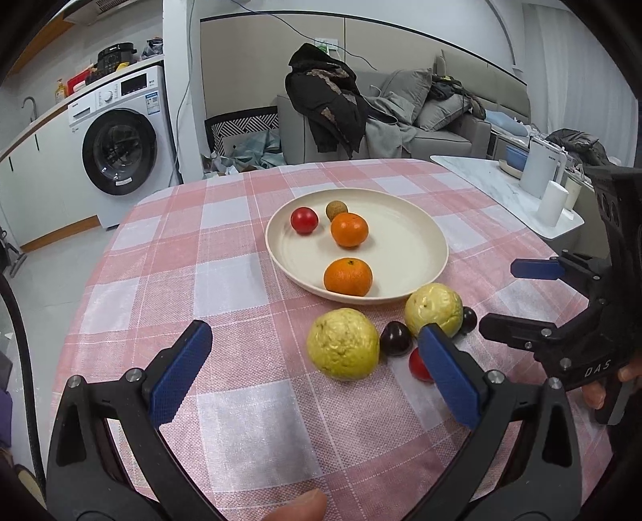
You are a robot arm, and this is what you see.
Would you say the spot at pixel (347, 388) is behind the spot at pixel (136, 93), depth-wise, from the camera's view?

No.

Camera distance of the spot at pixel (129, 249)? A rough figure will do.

About 276 mm.

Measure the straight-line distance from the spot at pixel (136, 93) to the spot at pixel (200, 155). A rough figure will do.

About 523 mm.

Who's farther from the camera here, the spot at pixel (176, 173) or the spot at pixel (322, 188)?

The spot at pixel (176, 173).

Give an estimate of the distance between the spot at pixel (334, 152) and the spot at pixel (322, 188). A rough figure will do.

About 745 mm.

